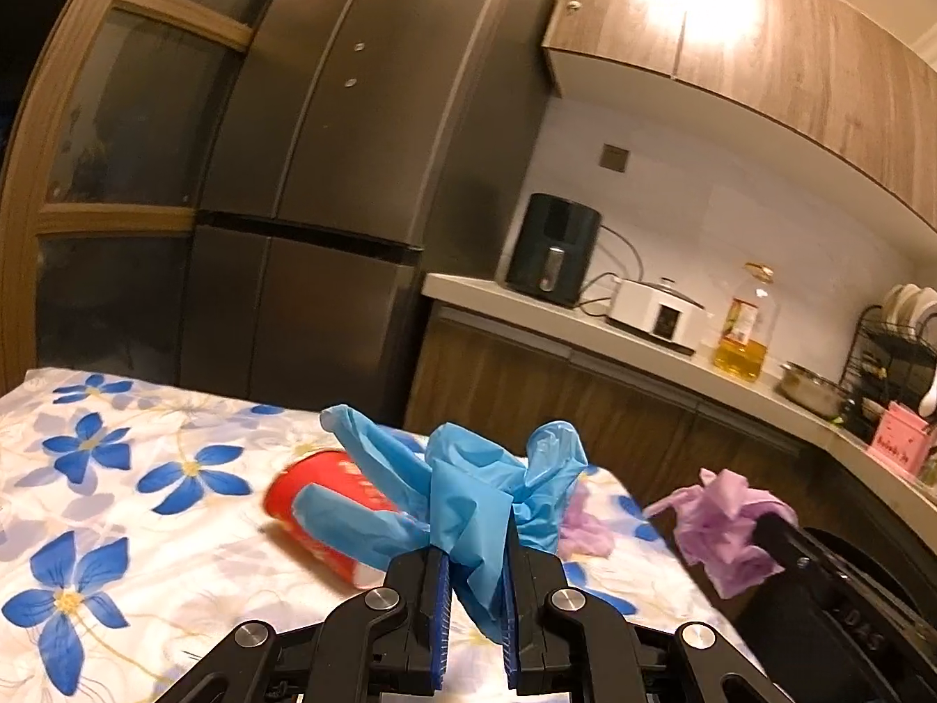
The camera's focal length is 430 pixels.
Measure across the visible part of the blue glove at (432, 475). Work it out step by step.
Actual span ≈ 8.7 cm
Edges: (322, 412), (556, 546)
Span in pixels = √((556 − 322)² + (546 − 412)²) = 270 px
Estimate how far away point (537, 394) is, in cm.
89.6
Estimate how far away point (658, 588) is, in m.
0.34
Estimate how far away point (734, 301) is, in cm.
103.4
